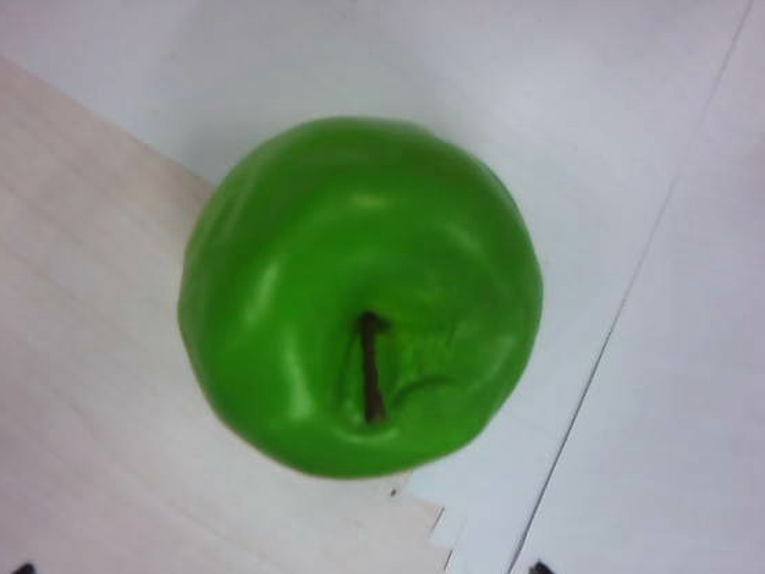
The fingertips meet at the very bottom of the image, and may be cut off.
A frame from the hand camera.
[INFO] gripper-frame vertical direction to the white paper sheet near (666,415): down
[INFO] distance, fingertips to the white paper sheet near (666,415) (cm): 18.3
